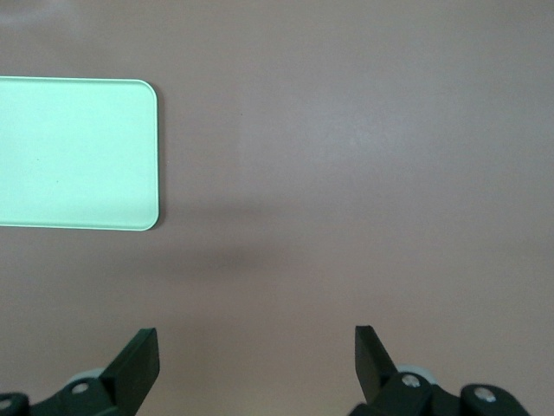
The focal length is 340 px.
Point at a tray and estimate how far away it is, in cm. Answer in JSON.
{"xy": [80, 138], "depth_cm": 59.7}
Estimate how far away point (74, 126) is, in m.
0.594
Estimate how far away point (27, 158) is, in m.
0.602
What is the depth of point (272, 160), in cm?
59.5
